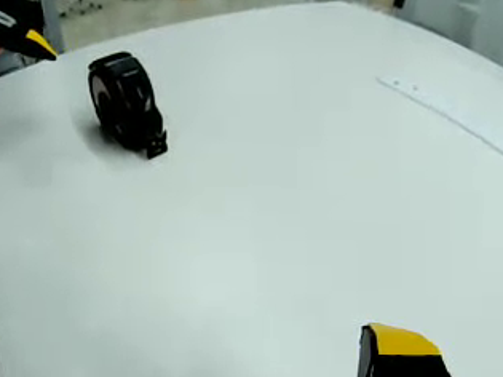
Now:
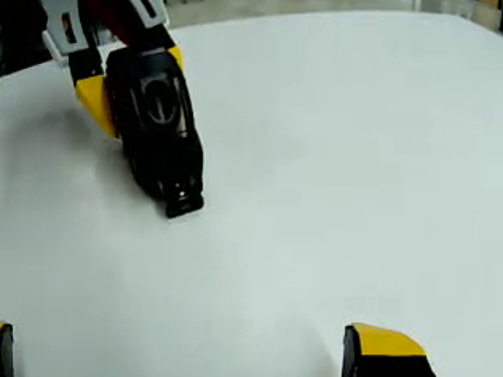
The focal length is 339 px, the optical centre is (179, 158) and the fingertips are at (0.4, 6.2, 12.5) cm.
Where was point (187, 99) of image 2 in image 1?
[150, 87]
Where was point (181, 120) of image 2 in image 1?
[148, 100]
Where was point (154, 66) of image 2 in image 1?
[128, 65]
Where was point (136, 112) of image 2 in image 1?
[122, 95]
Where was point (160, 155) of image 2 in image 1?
[139, 121]
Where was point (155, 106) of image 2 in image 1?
[136, 90]
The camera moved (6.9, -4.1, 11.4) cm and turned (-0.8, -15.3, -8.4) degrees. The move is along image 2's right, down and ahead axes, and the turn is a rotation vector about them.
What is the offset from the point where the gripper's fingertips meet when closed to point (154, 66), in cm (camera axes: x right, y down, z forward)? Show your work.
Same point in image 1: (128, 65)
Lens distortion: small
Without the rotation = (128, 65) rotated by (0.8, 15.3, 8.4) degrees = (233, 60)
Disparity in x = 233 - 154 = 79 px
Pixels from centre = 233 - 179 = 54 px
Depth = (focal length · move right - pixels from centre · move ahead) / disparity = (339 · 6.9 - 54 · 11.4) / 79 = (2339.1 - 615.6) / 79 = 1723.5 / 79 = 21.8 cm
Right of the camera ≈ -1.7 cm
Down from the camera ≈ -6.1 cm
Offset = (right, down, depth) - fingertips = (-1.7, -6.1, 21.8) - (0.4, 6.2, 12.5) = (-2.1, -12.3, 9.3) cm
Between the fingers? no
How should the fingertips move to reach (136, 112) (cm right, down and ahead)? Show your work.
Same point in image 1: (122, 95)
Lens distortion: small
Without the rotation = (122, 95) rotated by (0.8, 15.3, 8.4) degrees = (223, 89)
Disparity in x = 223 - 136 = 87 px
Pixels from centre = 223 - 179 = 44 px
Depth = (focal length · move right - pixels from centre · move ahead) / disparity = (339 · 6.9 - 44 · 11.4) / 87 = (2339.1 - 501.6) / 87 = 1837.5 / 87 = 21.1 cm
Right of the camera = (x - centre x) · depth / focal length = (136 - 179) · 21.1 / 339 = -2.7 cm
Down from the camera = (y - centre y) · depth / focal length = (112 - 158) · 21.1 / 339 = -2.9 cm
Offset = (right, down, depth) - fingertips = (-2.7, -2.9, 21.1) - (0.4, 6.2, 12.5) = (-3.1, -9.1, 8.6) cm
Between the fingers? no
